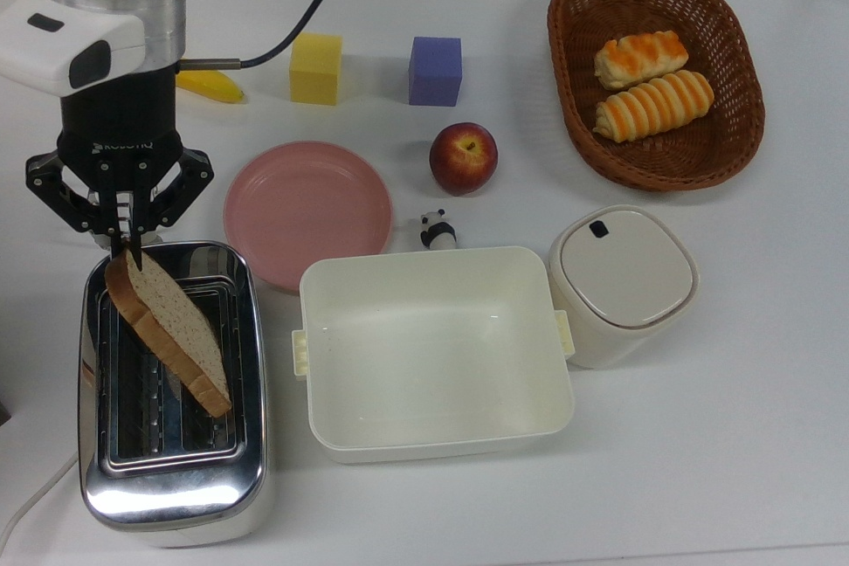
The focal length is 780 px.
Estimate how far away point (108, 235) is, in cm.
57.7
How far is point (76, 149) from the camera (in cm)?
52.9
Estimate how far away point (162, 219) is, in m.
0.583
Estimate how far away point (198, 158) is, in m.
0.573
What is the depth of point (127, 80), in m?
0.491
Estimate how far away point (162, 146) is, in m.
0.547
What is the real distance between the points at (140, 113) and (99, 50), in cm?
6.4
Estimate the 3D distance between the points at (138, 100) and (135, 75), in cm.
2.1
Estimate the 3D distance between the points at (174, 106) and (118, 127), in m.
0.045
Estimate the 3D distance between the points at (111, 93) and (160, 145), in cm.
6.7
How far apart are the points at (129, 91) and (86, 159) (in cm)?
7.4
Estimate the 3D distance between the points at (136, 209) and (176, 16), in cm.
15.1
